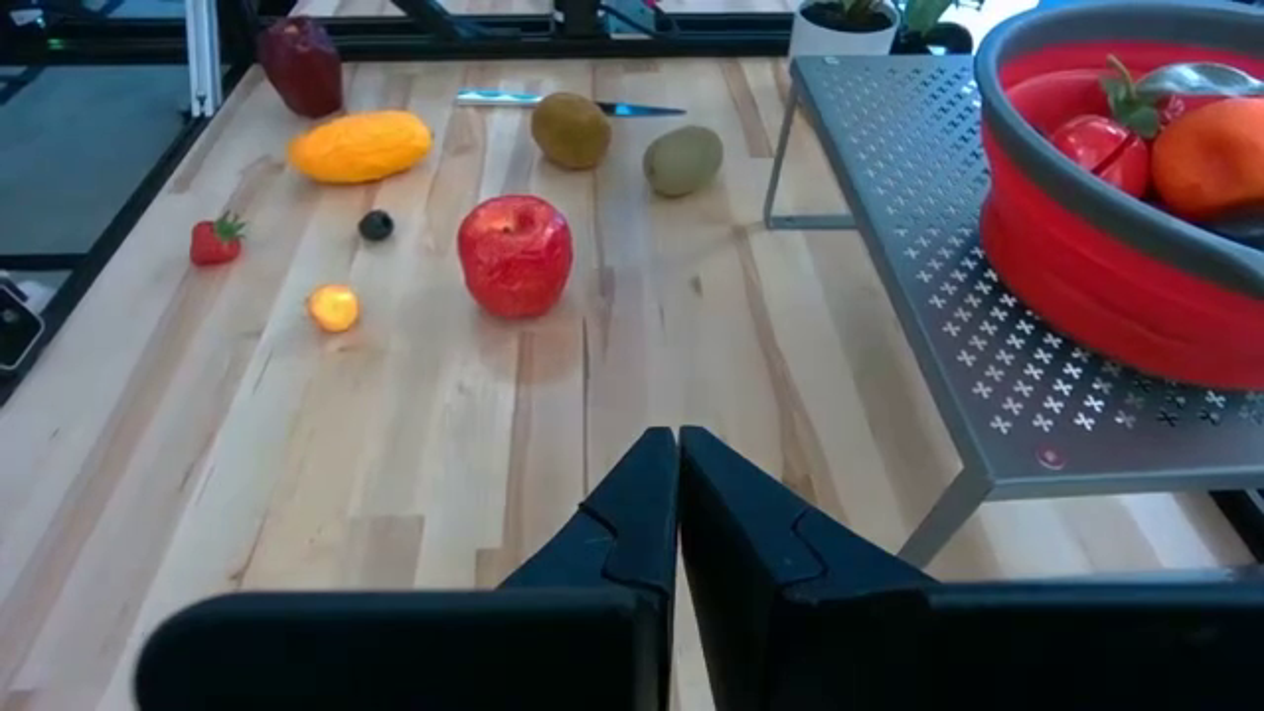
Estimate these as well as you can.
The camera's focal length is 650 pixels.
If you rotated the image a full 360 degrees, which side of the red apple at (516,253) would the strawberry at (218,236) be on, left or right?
left
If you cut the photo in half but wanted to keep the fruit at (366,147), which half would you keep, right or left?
left
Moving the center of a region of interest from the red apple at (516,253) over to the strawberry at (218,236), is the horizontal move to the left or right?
left
